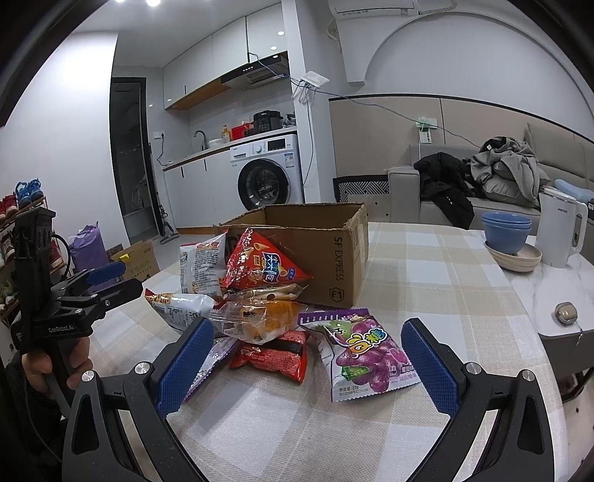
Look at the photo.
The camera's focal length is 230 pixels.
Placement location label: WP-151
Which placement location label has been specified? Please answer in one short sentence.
The specified placement location label is WP-151.

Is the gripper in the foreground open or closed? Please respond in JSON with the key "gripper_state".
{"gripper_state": "open"}

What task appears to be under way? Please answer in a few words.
Handling packaged snacks with grippers

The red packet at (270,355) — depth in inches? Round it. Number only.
8

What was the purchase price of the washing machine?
The price of the washing machine cannot be determined from the photo.

